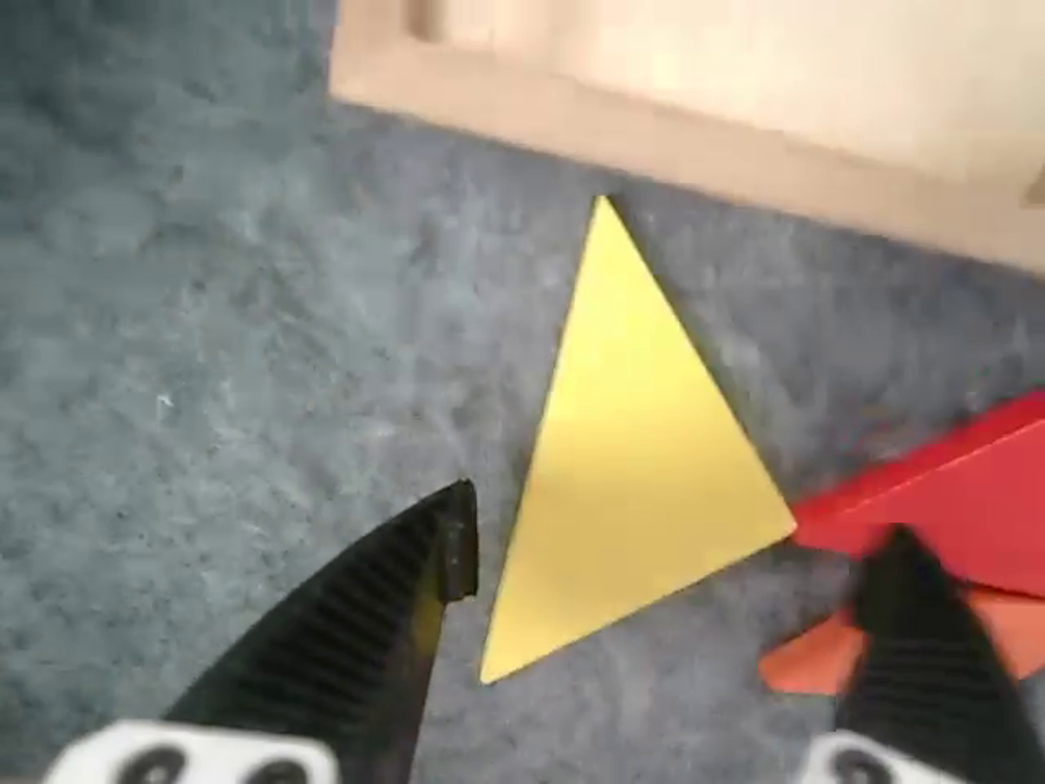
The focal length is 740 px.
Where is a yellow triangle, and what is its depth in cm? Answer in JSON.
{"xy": [650, 494], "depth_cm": 14.3}
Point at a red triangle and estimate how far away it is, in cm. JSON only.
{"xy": [967, 490], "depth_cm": 13.8}
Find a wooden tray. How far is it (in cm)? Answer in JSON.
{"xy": [887, 115], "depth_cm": 12.0}
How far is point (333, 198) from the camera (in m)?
0.124
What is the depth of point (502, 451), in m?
0.142
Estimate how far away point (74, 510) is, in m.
0.143
